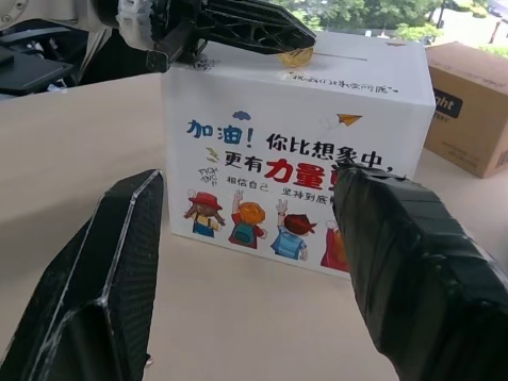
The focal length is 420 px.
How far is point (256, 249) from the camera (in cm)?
29.8
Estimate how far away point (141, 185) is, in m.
0.085
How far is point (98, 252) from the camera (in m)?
0.067
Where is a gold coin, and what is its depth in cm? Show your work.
Pixel: (296, 58)
Edge pixels: (282, 62), (312, 56)
Apparent size = √((312 − 282)² + (62 − 56)²) = 31 px
Actual size ≈ 2.0 cm
Distance = focal length × actual size / apparent size = 420 × 2.0 / 31 = 27.1 cm
